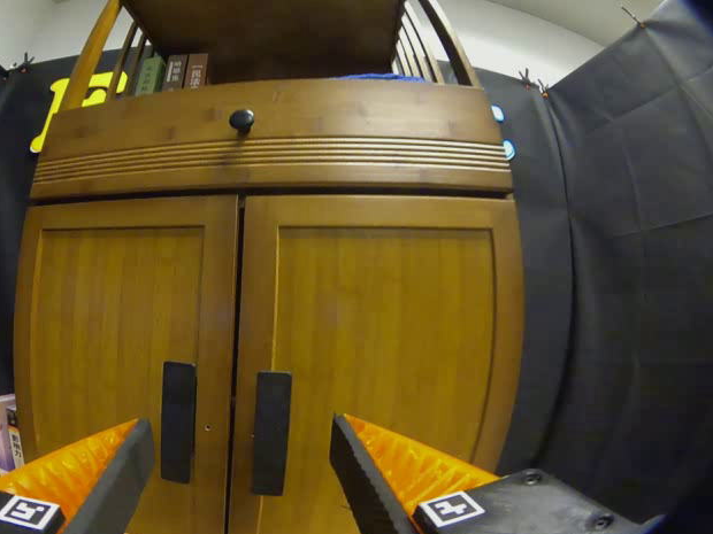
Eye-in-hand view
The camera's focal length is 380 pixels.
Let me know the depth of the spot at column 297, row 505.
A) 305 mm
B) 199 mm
A
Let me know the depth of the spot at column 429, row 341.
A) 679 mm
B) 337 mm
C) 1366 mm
B
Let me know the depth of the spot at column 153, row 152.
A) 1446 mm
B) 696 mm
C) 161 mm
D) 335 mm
D
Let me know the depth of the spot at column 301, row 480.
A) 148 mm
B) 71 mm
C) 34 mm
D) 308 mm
D
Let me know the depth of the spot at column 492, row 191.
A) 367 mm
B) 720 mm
A
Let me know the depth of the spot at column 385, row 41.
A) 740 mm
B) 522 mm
A
